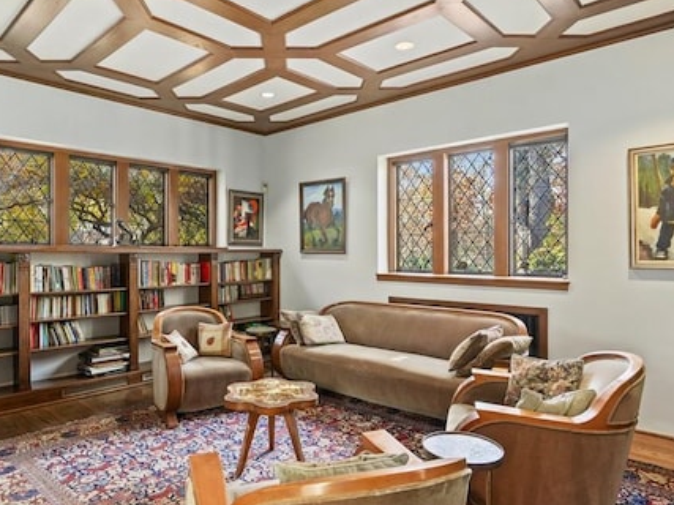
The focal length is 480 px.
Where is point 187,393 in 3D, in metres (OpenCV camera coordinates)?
(-1.23, 1.15, 3.83)

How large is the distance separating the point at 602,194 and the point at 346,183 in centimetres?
264

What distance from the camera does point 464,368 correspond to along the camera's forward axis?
368cm

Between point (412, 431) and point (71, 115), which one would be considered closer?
point (412, 431)

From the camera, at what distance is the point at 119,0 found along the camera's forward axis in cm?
290

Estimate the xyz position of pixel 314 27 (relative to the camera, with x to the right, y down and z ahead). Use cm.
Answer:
(-17, -164, 339)

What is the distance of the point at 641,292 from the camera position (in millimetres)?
3700

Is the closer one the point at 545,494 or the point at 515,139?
the point at 545,494

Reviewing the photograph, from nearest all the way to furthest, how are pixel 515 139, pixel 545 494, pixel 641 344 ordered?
pixel 545 494
pixel 641 344
pixel 515 139

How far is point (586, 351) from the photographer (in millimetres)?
3964

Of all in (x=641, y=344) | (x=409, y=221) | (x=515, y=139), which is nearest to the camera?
(x=641, y=344)

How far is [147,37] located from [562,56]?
334 cm

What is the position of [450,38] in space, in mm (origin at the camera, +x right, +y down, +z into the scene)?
(871, -1660, 3692)

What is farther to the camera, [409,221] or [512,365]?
[409,221]

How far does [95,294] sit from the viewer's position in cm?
466

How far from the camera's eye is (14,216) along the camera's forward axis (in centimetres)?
432

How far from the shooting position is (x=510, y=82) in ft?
14.1

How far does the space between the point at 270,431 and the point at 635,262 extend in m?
2.93

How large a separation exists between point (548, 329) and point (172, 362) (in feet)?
10.2

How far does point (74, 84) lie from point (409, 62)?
321cm

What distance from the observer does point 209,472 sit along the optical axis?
67.0 inches

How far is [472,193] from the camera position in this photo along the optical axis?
4.75 meters

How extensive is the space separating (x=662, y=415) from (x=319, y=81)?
12.8ft
